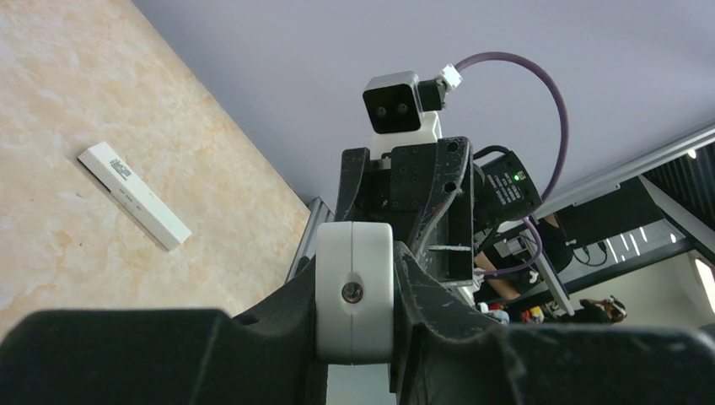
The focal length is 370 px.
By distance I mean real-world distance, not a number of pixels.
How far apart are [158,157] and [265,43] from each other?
13.17 inches

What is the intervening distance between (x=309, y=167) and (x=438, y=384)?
82.0 cm

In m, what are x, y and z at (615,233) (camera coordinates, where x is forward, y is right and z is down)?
(0.909, 0.636, 0.077)

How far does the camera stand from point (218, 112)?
0.716 metres

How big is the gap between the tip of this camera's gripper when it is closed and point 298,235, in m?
0.621

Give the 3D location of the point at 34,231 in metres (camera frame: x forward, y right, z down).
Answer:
(0.353, -0.323, 0.028)

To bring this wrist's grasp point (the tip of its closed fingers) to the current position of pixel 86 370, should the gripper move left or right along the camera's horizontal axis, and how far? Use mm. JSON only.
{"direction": "left", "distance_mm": 23}

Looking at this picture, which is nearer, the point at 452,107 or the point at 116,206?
the point at 116,206

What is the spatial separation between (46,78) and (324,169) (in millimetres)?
520

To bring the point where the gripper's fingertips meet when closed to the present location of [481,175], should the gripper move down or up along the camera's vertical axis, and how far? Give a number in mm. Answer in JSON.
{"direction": "up", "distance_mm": 43}

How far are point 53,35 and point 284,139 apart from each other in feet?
1.410

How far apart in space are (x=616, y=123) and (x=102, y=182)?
91.8cm

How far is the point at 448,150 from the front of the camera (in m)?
0.255

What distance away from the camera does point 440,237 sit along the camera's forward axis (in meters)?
0.239

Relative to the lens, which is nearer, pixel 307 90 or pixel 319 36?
pixel 319 36

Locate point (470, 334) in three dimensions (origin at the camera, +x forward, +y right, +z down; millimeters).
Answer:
(73, 22, 27)

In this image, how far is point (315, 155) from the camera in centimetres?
84.5

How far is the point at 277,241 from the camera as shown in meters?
0.684

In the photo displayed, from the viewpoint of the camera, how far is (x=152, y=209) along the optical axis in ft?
1.478

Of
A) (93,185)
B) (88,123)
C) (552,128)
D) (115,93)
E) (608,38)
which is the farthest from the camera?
(552,128)

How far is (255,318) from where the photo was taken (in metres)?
0.077

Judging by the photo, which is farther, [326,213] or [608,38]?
[326,213]

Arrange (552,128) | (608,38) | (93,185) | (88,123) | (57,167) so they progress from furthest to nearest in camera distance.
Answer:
1. (552,128)
2. (608,38)
3. (88,123)
4. (93,185)
5. (57,167)

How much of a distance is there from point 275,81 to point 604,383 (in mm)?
806

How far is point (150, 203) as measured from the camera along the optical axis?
453 millimetres

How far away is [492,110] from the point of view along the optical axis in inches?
29.96

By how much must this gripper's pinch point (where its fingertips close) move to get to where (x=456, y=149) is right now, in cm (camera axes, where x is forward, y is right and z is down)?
(10.4, 6.5, -5.6)
